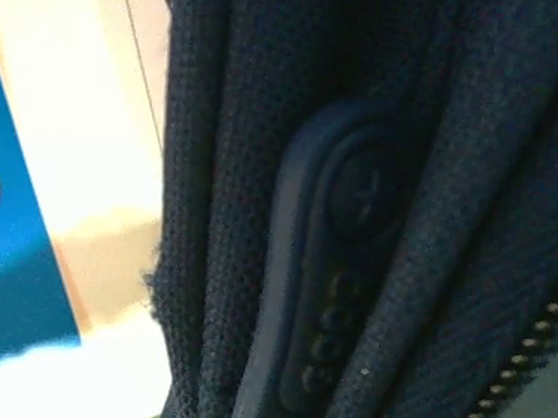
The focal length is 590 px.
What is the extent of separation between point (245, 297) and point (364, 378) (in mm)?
14

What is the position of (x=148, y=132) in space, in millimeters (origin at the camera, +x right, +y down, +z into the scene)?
(-141, -82, 637)

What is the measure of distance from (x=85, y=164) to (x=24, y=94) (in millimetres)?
89

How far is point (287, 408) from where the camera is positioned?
58mm

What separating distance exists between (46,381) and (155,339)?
0.127 m

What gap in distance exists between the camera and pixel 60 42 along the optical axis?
1.926ft

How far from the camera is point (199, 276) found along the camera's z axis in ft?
0.200

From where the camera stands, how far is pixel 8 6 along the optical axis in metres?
0.562

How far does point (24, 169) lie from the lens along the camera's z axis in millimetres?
586

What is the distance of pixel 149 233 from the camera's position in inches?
25.74

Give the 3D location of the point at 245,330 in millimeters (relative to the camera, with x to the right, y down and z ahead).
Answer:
(-3, 13, 60)

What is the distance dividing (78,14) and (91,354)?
0.361m

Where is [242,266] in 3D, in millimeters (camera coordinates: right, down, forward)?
(-4, 6, 58)

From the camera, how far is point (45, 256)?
0.607 m

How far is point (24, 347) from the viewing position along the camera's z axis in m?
0.607

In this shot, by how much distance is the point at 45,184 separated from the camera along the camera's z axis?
0.598 m
